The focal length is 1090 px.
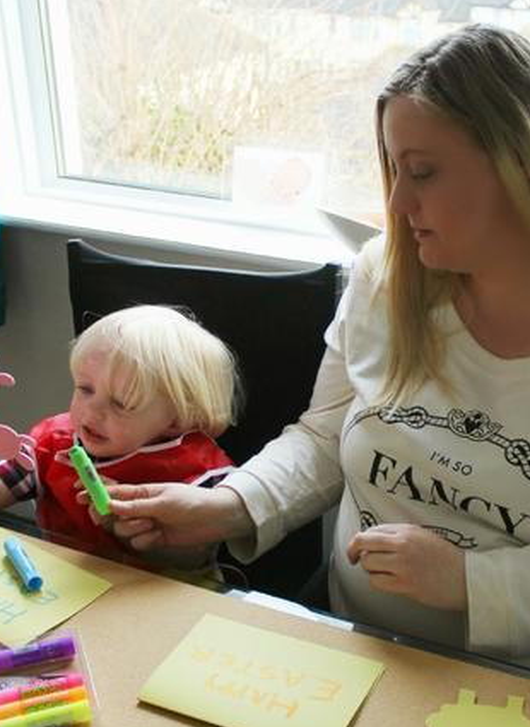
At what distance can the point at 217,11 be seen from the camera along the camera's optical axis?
2.26 m

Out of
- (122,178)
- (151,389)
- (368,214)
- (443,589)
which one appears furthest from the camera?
(122,178)

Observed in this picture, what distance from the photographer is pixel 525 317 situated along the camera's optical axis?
128 cm

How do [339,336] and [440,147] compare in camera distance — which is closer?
[440,147]

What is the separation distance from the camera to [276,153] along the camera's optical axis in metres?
2.29

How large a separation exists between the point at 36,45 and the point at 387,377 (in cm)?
150

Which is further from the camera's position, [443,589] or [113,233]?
[113,233]

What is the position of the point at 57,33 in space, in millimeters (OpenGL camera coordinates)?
(-469, 746, -2492)

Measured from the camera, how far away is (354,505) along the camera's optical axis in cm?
141

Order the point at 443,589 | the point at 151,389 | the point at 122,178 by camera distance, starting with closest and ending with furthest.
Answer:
1. the point at 443,589
2. the point at 151,389
3. the point at 122,178

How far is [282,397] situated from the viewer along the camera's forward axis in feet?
5.50

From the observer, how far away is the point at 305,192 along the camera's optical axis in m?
2.26

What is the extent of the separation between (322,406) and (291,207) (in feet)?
2.86

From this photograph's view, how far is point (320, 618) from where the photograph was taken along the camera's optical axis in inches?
45.1

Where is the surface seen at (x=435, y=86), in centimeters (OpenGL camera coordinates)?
(19, 31, -123)

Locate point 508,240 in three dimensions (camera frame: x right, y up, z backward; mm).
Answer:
(285, 144, -1272)

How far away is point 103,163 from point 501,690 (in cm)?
181

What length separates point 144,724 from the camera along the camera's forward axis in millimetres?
1010

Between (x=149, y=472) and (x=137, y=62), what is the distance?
1209 mm

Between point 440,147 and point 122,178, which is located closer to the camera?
point 440,147

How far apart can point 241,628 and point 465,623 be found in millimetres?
309

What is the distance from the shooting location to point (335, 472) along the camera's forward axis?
1499 millimetres

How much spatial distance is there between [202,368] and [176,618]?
1.47ft
